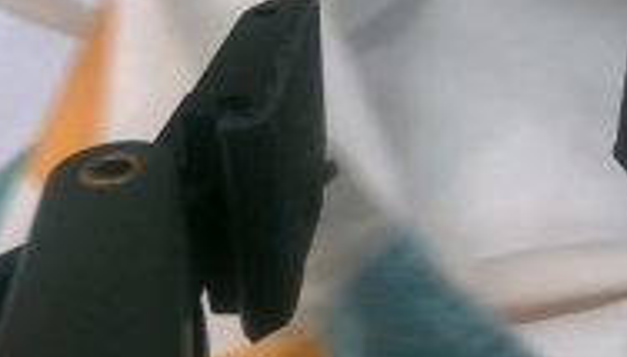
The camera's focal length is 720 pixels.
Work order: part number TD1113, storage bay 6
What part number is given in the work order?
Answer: The part number is TD1113.
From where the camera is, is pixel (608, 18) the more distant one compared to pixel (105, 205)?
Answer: Yes
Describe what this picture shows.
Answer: A black gripper finger is seen up close on the left, with a bit of another dark part at the right edge, in front of a blurry, mostly white cloth with orange and teal patches.
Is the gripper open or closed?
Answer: The gripper is open.
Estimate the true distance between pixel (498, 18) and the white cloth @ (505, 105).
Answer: That's roughly 3.1 centimetres.
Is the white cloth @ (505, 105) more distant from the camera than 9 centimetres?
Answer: Yes
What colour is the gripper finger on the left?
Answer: Black
